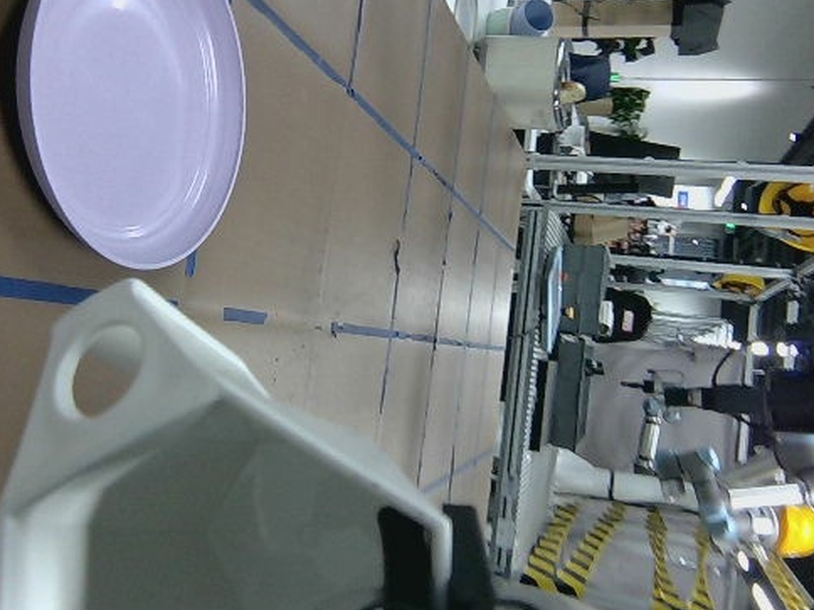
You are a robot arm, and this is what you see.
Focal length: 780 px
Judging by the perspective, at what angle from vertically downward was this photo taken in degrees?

approximately 74°

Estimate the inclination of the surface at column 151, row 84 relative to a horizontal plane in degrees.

approximately 1°

